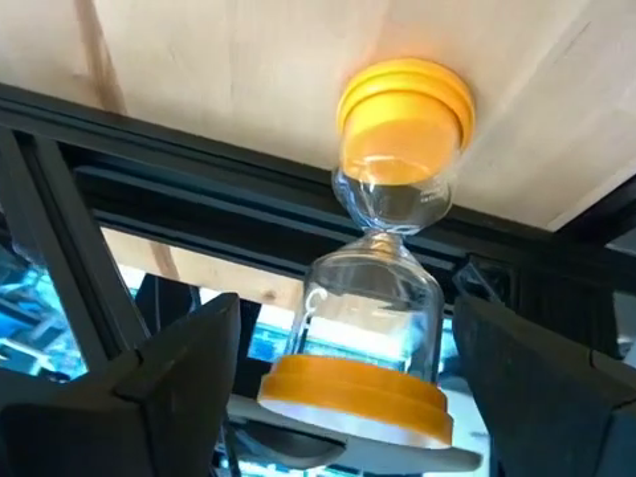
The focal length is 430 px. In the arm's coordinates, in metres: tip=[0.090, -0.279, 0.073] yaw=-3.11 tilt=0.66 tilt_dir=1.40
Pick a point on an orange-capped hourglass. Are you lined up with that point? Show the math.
Orange-capped hourglass: at (390, 252)
Where the gripper would land if lowered vertically: (358, 210)
Gap right in the image ~ 0.008 m
Gap up in the image ~ 0.013 m (as if seen from straight overhead; perspective puts the point's pixel below the landing spot)
Image right, in the arm's axes = (cos(yaw), sin(yaw)) = (cos(-3.11), sin(-3.11)) = (-1.000, -0.032)
Image up, in the arm's axes = (-sin(yaw), cos(yaw)) = (0.032, -1.000)
Move = gap right * image right + gap up * image up = 0.008 * (-1.000, -0.032) + 0.013 * (0.032, -1.000) = (-0.008, -0.013) m
Goal = tip + move = (0.090, -0.279) + (-0.008, -0.013) = (0.082, -0.292) m
Length of the move = sqrt((-0.008)**2 + (-0.013)**2) = 0.015 m
Lined up (within 0.02 m)? 0.015 < 0.02, so yes
